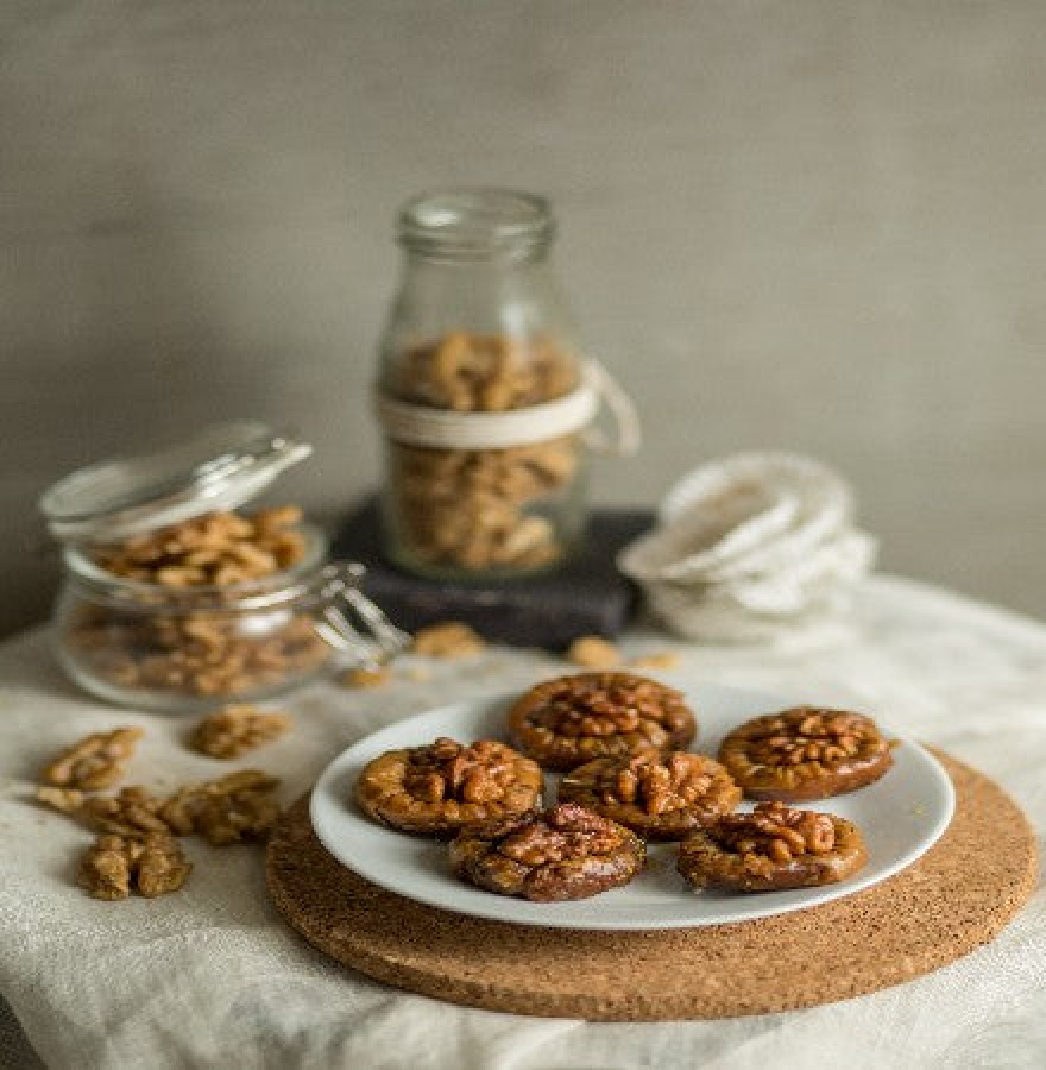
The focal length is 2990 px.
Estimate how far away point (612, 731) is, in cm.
85.3
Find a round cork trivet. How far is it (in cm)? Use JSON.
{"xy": [673, 961], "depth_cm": 77.0}
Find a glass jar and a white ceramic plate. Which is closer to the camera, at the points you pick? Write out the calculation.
Glass jar: at (483, 391), depth ~ 98.2 cm
White ceramic plate: at (659, 885), depth ~ 78.8 cm
Depths: 78.8 < 98.2
Closer: white ceramic plate
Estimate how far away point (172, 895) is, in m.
0.822
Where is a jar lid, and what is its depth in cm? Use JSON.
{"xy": [169, 483], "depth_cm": 92.3}
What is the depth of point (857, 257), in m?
1.124
